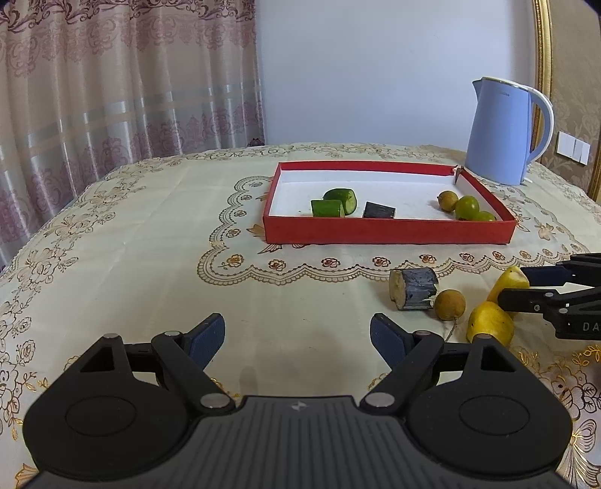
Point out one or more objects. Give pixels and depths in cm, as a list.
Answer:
- cream embroidered cloth (132, 233): 33.8 cm
- blue kettle (503, 132): 43.5 cm
- red tray (387, 229): 28.6 cm

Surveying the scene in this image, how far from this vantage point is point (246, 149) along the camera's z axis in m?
0.65

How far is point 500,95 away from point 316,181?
0.44 metres

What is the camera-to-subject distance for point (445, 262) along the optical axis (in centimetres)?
27.1

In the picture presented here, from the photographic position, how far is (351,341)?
19.8cm

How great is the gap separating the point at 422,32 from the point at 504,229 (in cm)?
103.5

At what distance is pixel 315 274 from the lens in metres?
0.26

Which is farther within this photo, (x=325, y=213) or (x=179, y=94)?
(x=179, y=94)

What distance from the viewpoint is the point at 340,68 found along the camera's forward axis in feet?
3.44

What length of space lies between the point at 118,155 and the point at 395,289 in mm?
884

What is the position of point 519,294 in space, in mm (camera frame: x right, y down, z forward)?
(170, 34, 164)

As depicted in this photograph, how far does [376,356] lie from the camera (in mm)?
186

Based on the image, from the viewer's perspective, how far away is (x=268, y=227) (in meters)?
0.29

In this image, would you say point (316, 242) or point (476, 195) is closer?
point (316, 242)

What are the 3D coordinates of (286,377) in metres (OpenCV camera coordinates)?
(-0.008, 0.085, 0.175)

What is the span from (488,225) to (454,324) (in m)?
0.15

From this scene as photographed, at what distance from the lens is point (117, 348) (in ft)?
0.26

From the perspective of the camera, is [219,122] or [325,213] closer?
[325,213]
